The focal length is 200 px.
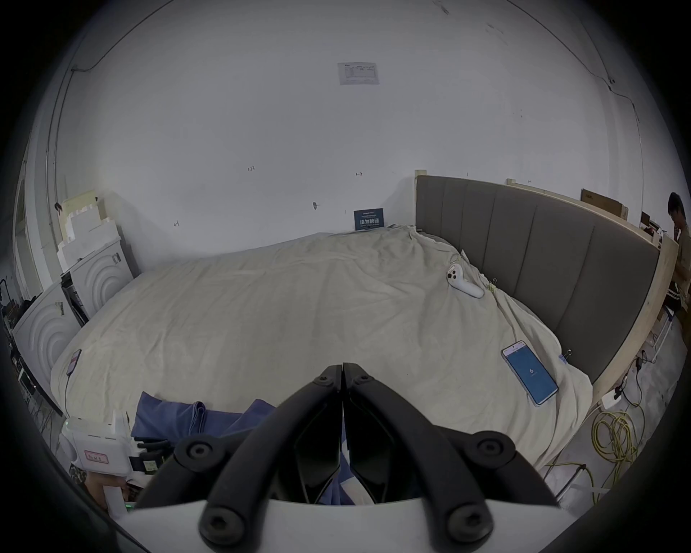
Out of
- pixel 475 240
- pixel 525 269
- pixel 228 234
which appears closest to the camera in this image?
pixel 525 269

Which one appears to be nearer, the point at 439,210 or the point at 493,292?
the point at 493,292

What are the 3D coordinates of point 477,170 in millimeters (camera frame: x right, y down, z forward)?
(892, -726, 1080)

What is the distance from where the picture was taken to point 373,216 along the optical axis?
3.912 ft

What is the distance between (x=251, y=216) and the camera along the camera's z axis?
43.58 inches

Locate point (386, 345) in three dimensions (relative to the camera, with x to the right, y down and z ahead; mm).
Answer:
(85, 145, 412)

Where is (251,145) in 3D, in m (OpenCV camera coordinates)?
(-0.529, -0.737, 0.916)

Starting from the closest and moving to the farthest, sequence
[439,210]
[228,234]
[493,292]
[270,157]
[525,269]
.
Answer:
1. [525,269]
2. [493,292]
3. [439,210]
4. [270,157]
5. [228,234]

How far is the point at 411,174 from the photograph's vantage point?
108.8 centimetres

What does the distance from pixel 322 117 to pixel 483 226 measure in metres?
0.98

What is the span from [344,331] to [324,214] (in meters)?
0.86

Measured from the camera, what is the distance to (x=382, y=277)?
634mm

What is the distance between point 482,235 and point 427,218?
0.43 meters

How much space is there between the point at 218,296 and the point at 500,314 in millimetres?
876

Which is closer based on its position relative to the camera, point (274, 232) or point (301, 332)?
point (301, 332)

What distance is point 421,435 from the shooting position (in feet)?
0.16

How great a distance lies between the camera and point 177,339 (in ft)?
1.48

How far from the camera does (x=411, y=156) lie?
1.04 meters

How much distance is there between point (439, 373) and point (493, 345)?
14.5 cm

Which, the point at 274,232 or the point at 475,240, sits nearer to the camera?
the point at 475,240

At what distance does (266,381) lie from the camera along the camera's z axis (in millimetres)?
358

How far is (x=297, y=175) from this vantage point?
3.404 feet

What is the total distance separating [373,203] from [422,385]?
1048 millimetres
